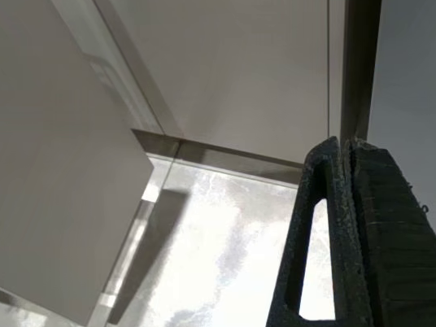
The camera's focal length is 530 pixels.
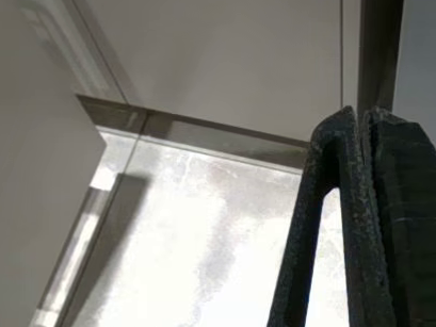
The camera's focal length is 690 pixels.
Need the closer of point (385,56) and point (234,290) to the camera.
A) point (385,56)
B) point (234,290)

A)

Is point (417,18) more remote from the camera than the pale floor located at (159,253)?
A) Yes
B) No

B)

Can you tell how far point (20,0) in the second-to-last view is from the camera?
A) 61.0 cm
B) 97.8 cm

A)

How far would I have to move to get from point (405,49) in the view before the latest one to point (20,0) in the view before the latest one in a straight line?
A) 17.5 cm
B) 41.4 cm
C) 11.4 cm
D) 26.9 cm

B)

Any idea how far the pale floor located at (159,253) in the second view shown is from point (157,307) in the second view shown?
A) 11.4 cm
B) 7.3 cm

B)

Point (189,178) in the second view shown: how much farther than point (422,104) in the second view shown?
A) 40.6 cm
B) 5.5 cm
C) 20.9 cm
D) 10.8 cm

A)

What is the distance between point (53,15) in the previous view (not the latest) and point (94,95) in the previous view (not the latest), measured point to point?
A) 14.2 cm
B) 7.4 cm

A)

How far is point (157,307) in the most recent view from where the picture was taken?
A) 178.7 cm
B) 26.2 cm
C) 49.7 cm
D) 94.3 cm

D)

